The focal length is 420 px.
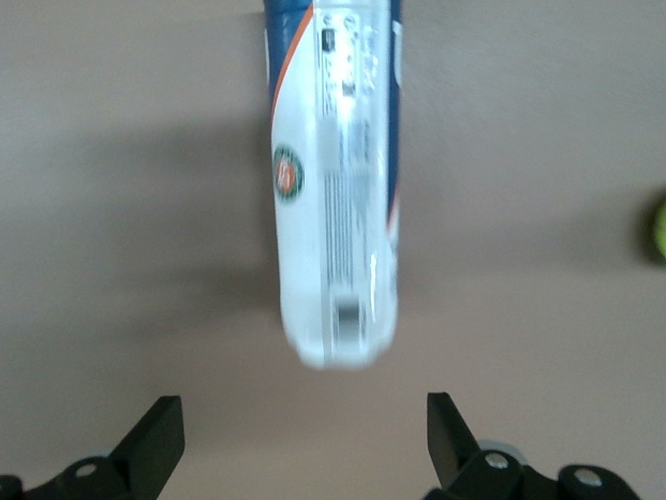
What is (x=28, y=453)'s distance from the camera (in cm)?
35.7

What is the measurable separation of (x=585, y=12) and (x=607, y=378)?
0.280m

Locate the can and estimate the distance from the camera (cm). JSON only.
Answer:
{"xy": [333, 184], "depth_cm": 21.4}

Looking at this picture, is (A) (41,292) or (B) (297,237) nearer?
(B) (297,237)

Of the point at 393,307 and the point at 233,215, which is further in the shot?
the point at 233,215

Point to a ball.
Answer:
(665,229)

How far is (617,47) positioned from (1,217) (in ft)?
1.431

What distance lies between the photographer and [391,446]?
36.1cm

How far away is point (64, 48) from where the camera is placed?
0.262 metres

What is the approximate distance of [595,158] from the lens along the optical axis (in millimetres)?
288

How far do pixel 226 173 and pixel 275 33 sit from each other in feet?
0.354

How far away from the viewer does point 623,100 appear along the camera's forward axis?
0.277 metres

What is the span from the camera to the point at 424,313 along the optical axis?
1.059ft

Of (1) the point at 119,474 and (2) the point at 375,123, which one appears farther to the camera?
(2) the point at 375,123

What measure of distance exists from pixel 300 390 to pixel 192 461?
4.80 inches

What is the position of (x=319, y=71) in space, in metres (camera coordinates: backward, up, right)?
(-0.200, 0.087, -0.007)

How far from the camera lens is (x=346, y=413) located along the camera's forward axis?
350mm

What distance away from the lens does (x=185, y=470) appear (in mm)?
365

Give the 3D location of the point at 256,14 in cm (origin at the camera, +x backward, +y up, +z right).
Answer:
(-25.8, 14.7, -4.8)
